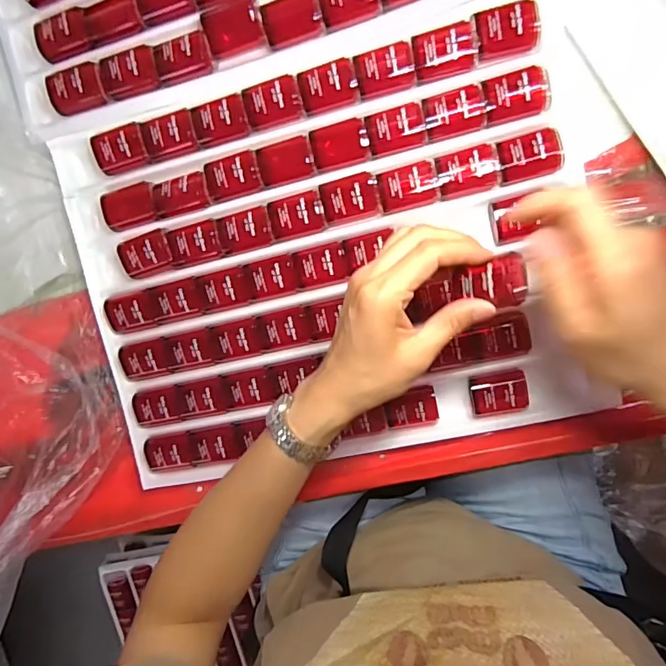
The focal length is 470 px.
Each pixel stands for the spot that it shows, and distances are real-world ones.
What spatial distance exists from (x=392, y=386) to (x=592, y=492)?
0.957 feet

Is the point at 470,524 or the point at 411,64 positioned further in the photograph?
the point at 470,524

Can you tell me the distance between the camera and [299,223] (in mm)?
362

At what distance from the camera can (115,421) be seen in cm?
42.4

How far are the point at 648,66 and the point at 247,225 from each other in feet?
0.990

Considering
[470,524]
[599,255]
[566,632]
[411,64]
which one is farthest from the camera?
[470,524]

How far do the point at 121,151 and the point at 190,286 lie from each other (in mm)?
117

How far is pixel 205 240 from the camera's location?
0.374 meters

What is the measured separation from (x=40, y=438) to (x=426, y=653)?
1.197ft

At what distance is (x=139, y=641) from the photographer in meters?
0.298

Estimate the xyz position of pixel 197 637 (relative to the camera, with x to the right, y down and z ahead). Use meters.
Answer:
(-0.090, 0.202, 0.300)

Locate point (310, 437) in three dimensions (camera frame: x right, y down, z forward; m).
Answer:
(-0.014, 0.065, 0.288)

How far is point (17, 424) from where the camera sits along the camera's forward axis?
0.397 metres

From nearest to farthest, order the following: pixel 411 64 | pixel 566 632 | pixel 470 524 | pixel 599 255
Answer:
1. pixel 599 255
2. pixel 566 632
3. pixel 411 64
4. pixel 470 524

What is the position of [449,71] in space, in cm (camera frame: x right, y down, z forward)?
(8.3, -18.4, 34.4)

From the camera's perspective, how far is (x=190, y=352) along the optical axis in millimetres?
384

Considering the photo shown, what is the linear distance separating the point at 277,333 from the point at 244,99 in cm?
17.6

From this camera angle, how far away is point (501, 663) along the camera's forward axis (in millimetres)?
240

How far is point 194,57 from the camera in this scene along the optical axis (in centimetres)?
37.1

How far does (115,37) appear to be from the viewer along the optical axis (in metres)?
0.380

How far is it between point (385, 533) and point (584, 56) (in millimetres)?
395

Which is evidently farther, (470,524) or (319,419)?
(470,524)
